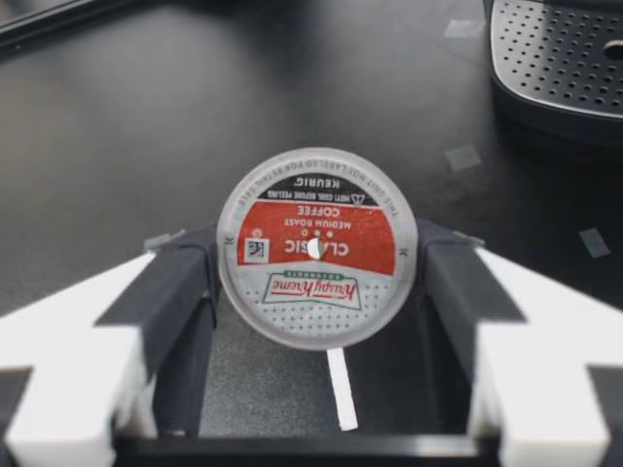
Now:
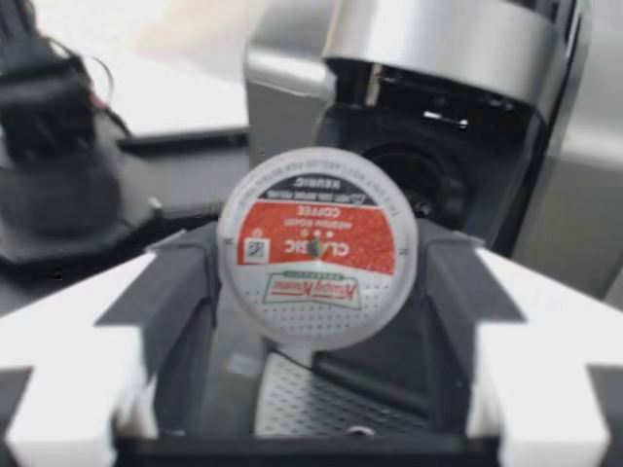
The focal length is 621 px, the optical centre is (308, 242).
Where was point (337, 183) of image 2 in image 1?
moved
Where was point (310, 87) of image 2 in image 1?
out of view
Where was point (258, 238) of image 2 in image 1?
moved
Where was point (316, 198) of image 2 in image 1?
moved
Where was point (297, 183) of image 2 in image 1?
moved
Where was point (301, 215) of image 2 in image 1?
moved
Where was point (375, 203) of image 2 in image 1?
moved
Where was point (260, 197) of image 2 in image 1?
moved
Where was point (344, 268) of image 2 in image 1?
moved
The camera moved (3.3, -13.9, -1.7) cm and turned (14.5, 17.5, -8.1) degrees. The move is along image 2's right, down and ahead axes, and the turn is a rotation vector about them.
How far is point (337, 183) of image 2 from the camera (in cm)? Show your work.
Match in image 1: it moved, so can't triangulate
Estimated depth ≈ 11.7 cm
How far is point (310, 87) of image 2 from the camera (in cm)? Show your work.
Match in image 1: out of view, so can't triangulate
Estimated depth ≈ 34.1 cm
